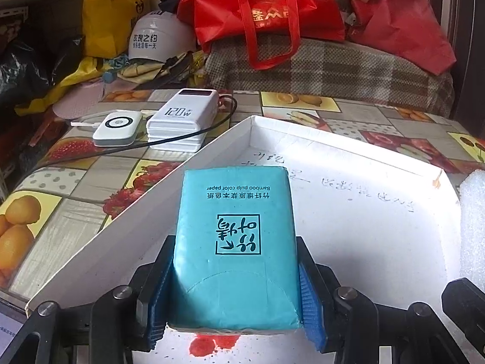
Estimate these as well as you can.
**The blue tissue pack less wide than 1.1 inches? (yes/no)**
No.

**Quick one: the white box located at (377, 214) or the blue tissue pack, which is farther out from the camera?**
The white box.

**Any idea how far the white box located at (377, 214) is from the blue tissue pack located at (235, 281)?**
7.8 inches.

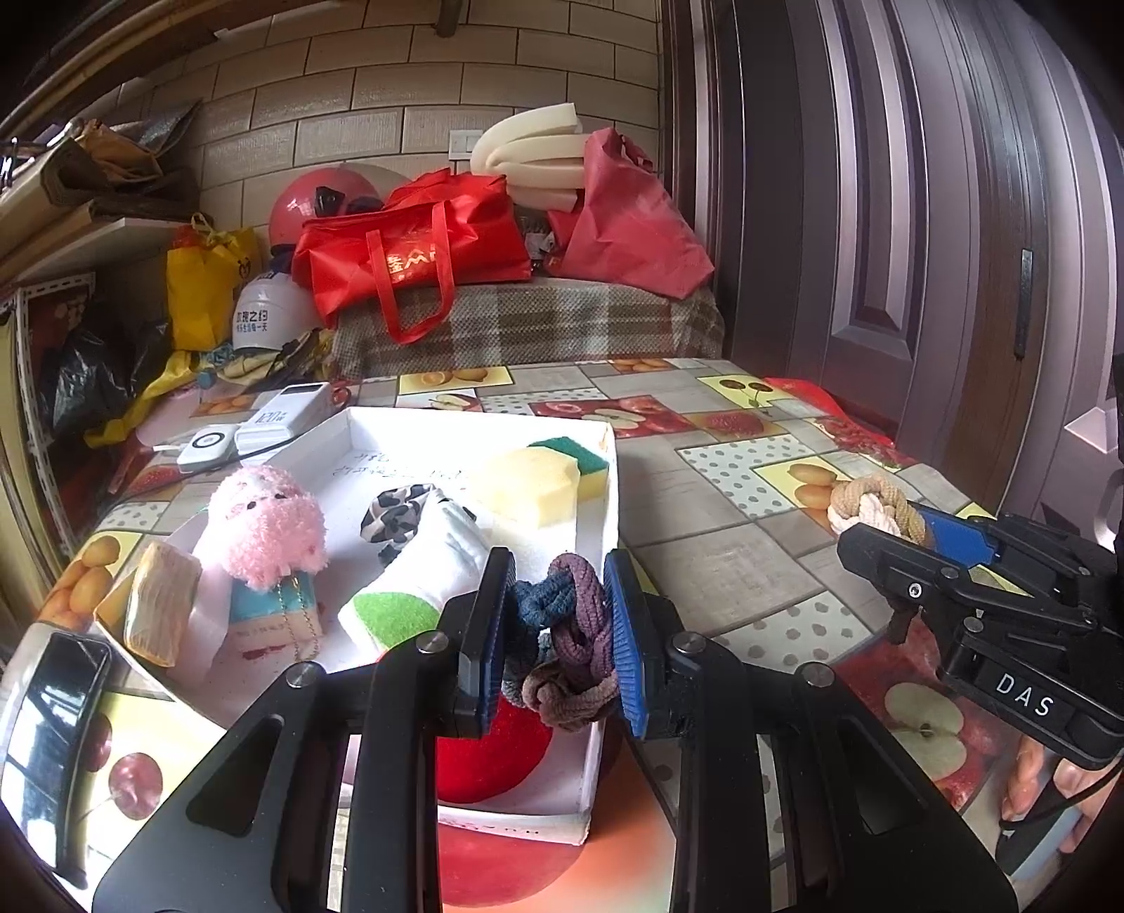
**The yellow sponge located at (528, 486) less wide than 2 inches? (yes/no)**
No.

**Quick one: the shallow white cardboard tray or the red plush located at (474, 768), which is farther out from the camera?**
The shallow white cardboard tray.

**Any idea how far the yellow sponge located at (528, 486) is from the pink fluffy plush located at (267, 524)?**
5.6 inches.

